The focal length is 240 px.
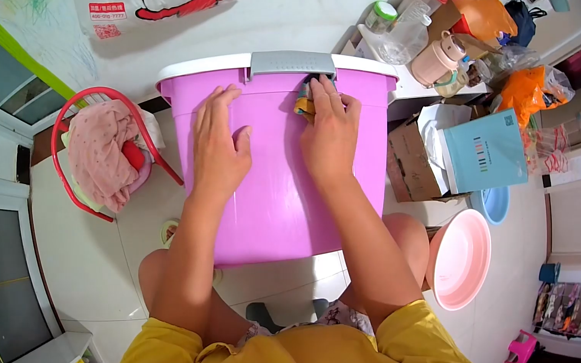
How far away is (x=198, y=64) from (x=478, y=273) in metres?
1.02

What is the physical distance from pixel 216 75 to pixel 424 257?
47.4 centimetres

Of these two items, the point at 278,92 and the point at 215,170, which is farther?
the point at 278,92

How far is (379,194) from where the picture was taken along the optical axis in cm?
39.3

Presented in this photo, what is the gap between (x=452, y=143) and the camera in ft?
2.31

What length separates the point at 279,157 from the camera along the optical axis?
0.33 metres

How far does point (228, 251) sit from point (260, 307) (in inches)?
22.09

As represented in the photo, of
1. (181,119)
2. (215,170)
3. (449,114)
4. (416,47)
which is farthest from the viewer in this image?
(449,114)

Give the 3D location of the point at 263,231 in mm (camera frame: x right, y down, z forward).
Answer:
(-39, 74, 339)

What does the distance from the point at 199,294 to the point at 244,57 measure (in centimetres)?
31.7

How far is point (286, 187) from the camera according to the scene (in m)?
0.34

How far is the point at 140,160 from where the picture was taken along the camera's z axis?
0.58 meters

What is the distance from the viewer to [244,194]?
330mm

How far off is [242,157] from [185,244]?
0.13m

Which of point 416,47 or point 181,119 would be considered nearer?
point 181,119

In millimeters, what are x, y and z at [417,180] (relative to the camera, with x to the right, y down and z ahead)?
(471, -1, 781)

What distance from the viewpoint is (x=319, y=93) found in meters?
0.29

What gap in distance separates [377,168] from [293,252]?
0.650 feet

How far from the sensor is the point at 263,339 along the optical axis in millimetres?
306

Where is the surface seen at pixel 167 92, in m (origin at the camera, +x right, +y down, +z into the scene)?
(-0.179, -0.131, 0.293)

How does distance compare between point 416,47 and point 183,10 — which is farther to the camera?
point 416,47

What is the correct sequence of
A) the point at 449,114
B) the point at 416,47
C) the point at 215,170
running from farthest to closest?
the point at 449,114
the point at 416,47
the point at 215,170

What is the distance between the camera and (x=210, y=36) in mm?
538
